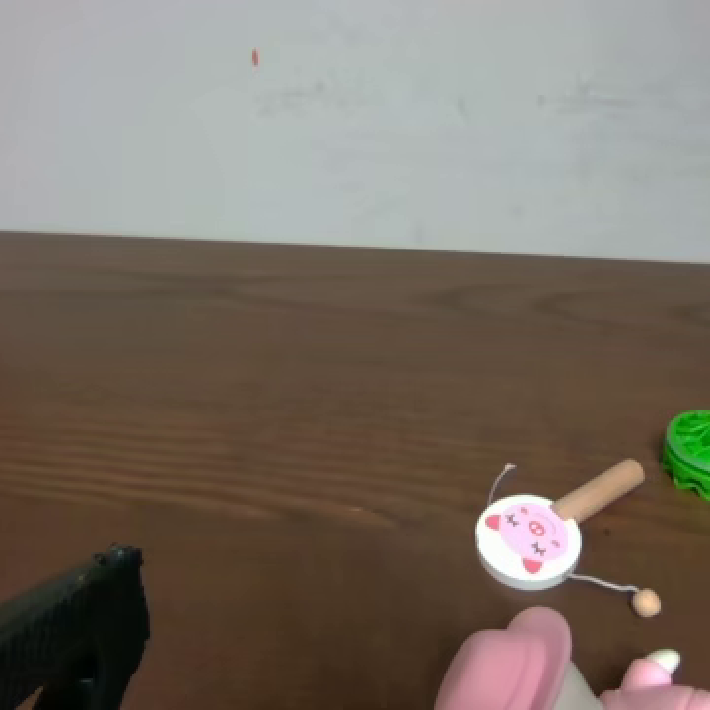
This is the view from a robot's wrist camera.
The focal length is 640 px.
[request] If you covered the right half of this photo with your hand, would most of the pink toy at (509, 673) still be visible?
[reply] No
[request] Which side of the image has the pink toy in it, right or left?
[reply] Right
